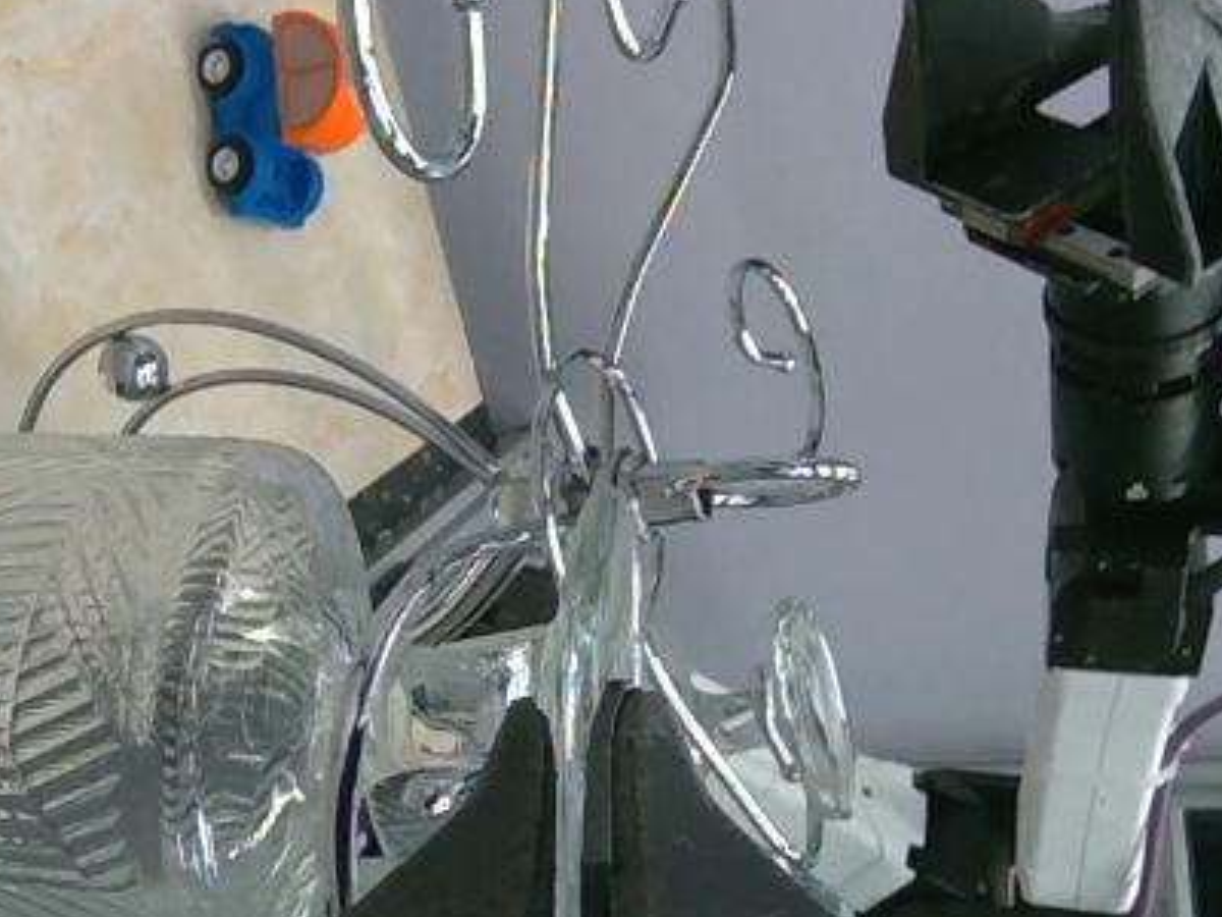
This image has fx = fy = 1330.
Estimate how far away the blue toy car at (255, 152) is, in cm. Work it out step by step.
Actual span ≈ 9.7 cm
Opposite edges: (210, 35), (282, 223)
Apparent span = √((282 - 210)² + (223 - 35)²) = 201 px
Distance from the camera = focal length × actual span / apparent span = 1330 × 9.7 / 201 = 64.2 cm
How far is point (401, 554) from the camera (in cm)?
77.6
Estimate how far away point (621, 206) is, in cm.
88.4
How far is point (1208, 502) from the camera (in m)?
0.45
